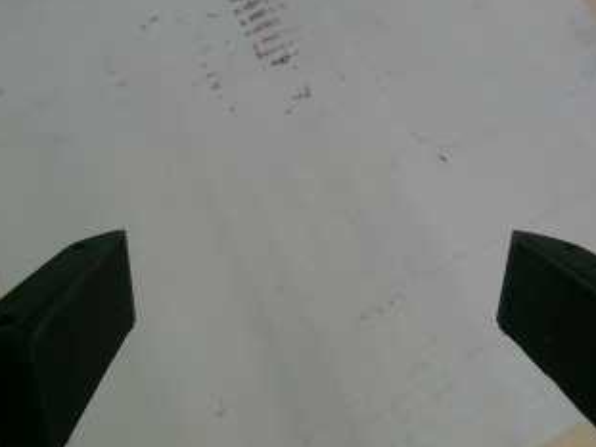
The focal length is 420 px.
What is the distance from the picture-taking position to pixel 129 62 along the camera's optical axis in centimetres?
30.6

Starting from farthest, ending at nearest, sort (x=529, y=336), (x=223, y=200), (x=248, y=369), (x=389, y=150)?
(x=389, y=150) > (x=223, y=200) > (x=248, y=369) > (x=529, y=336)

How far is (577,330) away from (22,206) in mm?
307

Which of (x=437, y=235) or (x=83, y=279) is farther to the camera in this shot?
(x=437, y=235)

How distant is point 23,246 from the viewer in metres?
0.264

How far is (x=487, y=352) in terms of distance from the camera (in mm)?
278

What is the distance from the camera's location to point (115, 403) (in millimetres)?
245

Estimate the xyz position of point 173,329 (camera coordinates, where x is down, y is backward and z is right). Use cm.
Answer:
(6.7, -26.1, -7.9)

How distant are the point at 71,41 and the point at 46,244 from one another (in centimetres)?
15.8

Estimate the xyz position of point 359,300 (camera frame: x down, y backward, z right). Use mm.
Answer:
(51, -278, 40)

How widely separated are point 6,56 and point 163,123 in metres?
0.131

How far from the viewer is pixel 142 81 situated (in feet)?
0.996

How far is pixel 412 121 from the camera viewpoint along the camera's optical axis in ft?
1.047

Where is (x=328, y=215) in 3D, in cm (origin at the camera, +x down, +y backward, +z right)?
(-0.5, -29.2, 2.1)

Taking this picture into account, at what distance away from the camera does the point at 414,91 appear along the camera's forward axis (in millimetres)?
327

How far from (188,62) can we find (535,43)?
283 millimetres

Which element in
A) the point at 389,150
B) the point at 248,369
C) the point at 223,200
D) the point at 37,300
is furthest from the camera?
the point at 389,150

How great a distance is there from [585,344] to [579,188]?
0.293 meters

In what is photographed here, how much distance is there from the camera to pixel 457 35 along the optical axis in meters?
0.346

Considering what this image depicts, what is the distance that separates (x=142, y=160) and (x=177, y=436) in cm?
18.1

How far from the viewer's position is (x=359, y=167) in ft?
0.998

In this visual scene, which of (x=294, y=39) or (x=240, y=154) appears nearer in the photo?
(x=240, y=154)

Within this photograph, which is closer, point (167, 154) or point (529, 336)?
point (529, 336)
